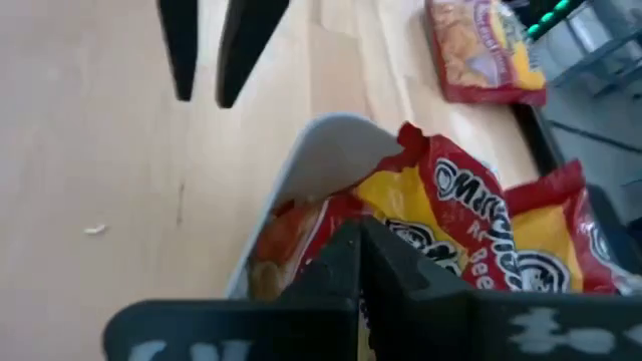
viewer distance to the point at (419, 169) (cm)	13.2
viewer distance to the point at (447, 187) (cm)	12.6
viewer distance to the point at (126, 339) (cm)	3.7
